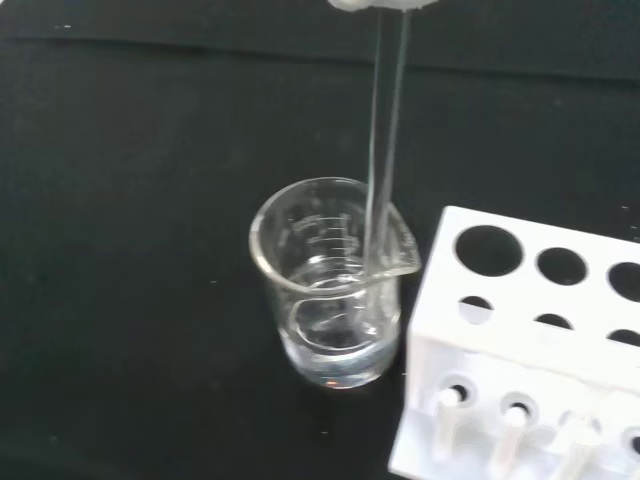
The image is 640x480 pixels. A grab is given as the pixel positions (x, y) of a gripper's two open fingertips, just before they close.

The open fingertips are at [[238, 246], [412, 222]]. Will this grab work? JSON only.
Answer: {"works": true}

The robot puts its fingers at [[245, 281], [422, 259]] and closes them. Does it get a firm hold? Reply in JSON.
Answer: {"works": true}

